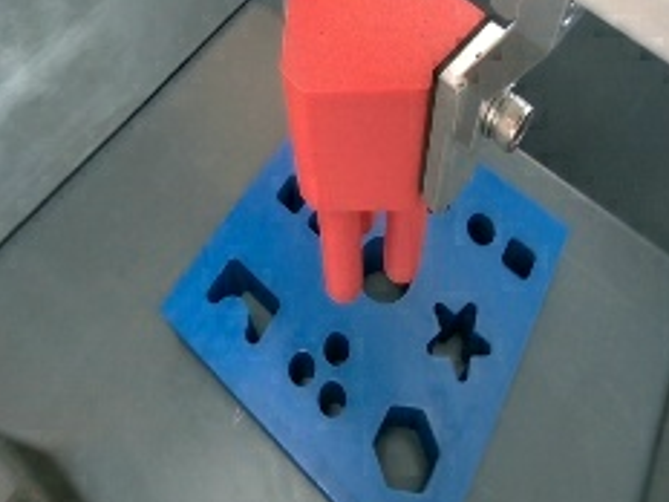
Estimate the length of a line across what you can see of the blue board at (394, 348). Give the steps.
True span ≈ 24.1 cm
Edge pixels: (192, 265), (507, 395)
Apparent span = sqrt((507 - 192)^2 + (395 - 265)^2) = 341 px
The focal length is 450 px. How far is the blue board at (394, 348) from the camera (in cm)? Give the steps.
Distance from the camera = focal length * true span / apparent span = 450 * 24.1 / 341 = 31.8 cm
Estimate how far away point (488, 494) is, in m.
0.330
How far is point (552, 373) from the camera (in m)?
0.365
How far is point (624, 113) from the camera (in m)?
0.381
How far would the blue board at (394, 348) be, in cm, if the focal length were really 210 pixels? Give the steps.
Distance from the camera = focal length * true span / apparent span = 210 * 24.1 / 341 = 14.8 cm
